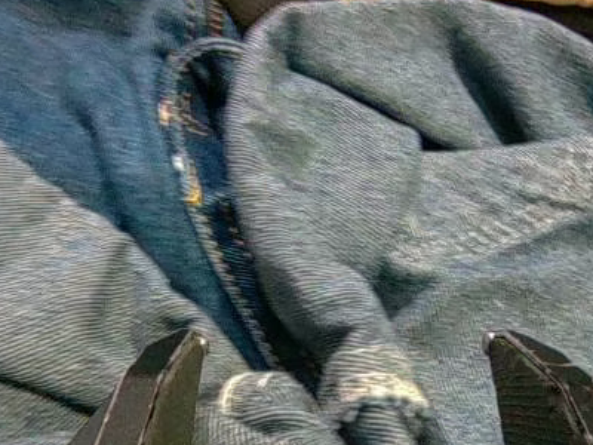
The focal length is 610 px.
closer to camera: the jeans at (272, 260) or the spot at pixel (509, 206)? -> jeans at (272, 260)
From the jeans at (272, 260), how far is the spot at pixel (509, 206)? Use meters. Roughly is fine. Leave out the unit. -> 0.07
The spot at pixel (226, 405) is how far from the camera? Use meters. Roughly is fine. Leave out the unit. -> 0.11
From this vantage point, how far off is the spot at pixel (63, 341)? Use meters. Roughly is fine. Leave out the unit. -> 0.11
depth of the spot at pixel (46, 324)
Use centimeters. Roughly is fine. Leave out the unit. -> 11
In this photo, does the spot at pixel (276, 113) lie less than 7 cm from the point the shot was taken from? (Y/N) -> N.
